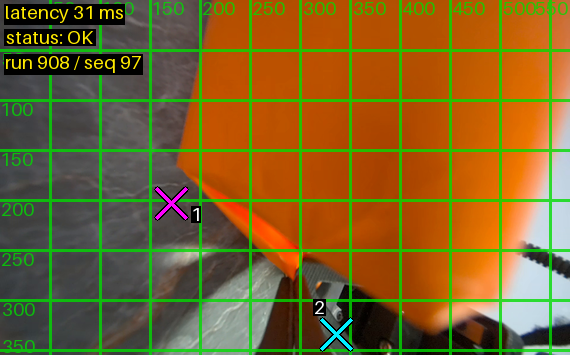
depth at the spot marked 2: 4.1 inches.
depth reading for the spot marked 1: 2.8 inches.
